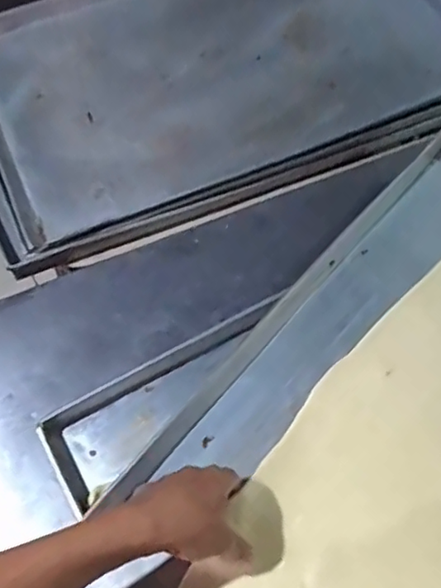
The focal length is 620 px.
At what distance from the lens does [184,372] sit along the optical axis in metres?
0.659

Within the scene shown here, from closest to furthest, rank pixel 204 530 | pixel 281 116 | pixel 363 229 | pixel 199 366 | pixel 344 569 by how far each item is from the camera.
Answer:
pixel 204 530 → pixel 344 569 → pixel 199 366 → pixel 363 229 → pixel 281 116

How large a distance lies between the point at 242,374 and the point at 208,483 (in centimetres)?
16.9

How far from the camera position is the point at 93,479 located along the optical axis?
23.81 inches

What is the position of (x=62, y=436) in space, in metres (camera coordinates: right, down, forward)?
(-0.159, 0.143, 0.617)

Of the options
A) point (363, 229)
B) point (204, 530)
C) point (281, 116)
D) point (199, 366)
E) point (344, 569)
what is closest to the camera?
point (204, 530)

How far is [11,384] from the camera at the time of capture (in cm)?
65.8

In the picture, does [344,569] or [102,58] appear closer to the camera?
[344,569]

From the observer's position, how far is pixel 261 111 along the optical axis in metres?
0.881

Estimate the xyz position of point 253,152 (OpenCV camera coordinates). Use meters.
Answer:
(0.044, -0.190, 0.848)

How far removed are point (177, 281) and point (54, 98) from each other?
37.2 cm

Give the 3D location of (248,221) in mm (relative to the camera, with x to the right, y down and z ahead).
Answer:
(35, -91, 793)

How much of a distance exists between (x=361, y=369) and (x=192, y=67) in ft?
1.794

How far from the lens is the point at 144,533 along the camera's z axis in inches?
16.29

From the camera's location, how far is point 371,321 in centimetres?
66.6

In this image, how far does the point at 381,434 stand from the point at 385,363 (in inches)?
2.93

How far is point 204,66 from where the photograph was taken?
0.935 m

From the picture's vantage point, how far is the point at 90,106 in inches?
35.59

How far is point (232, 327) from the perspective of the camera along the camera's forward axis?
673mm

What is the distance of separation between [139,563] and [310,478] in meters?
0.173

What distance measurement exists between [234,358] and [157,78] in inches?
19.49

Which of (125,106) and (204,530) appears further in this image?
(125,106)

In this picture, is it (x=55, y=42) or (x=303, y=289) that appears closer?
(x=303, y=289)
